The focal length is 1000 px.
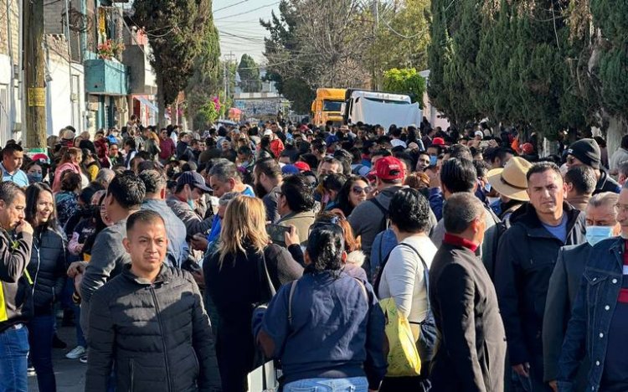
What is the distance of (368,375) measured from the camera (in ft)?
16.3

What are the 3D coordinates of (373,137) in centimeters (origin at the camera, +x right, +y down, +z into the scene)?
(124, -120, 2056)

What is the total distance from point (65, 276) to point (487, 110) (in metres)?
20.3

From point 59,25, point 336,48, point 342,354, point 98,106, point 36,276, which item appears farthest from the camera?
point 336,48

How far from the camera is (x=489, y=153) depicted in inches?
527

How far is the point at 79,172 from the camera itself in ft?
38.4

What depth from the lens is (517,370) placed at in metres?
5.49

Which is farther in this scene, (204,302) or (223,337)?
(204,302)

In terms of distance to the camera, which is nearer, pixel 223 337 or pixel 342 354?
pixel 342 354

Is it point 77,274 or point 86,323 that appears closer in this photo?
point 86,323

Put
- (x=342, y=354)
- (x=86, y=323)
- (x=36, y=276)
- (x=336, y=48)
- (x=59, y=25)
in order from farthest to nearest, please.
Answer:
(x=336, y=48)
(x=59, y=25)
(x=36, y=276)
(x=86, y=323)
(x=342, y=354)

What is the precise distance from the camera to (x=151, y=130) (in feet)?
83.9

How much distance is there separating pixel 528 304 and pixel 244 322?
1.66 m

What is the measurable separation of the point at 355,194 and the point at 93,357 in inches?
159

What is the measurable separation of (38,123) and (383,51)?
41.3 meters

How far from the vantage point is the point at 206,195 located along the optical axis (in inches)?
402

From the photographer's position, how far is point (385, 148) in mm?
14398

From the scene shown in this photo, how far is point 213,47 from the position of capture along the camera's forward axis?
56.3 m

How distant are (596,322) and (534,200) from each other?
59.0 inches

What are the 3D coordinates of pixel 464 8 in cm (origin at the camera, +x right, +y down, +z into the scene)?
(424, -528, 2809)

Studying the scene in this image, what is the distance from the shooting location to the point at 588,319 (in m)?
4.53

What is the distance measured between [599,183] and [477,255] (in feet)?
9.86

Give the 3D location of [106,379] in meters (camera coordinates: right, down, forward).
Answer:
(-1.00, 0.89, 4.81)
